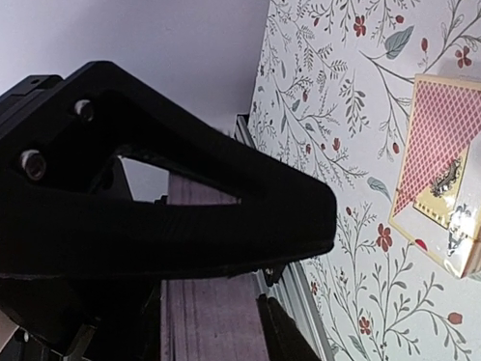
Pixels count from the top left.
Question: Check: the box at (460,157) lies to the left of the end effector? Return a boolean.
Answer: false

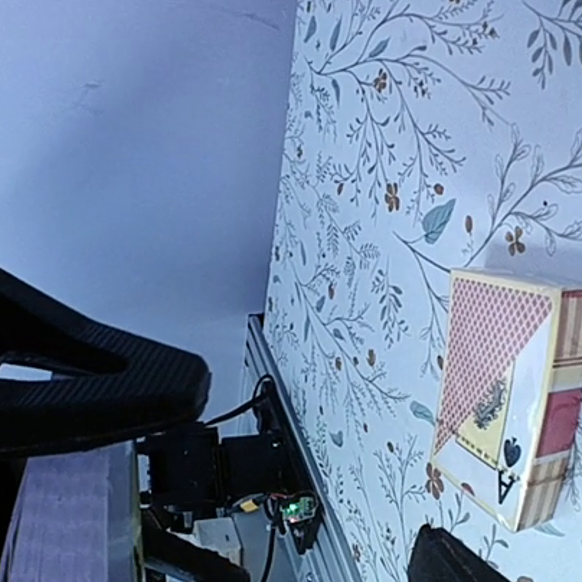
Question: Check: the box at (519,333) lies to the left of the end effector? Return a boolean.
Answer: false

